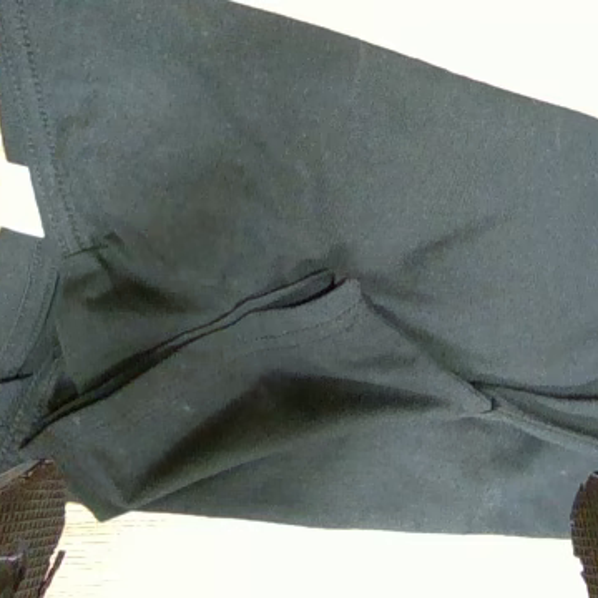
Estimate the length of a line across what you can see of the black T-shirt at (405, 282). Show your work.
Actual size: about 21.8 cm
Edge pixels: (394, 529), (416, 61)
Apparent size = sqrt((416 - 394)^2 + (529 - 61)^2) = 469 px
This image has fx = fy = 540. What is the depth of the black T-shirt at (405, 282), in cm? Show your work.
Distance from the camera = focal length * actual size / apparent size = 540 * 21.8 / 469 = 25.1 cm
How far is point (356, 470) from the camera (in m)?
0.258
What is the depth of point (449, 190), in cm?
23.9
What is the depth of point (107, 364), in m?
0.246
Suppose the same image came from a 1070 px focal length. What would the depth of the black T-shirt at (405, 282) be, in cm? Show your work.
Distance from the camera = focal length * actual size / apparent size = 1070 * 21.8 / 469 = 49.7 cm
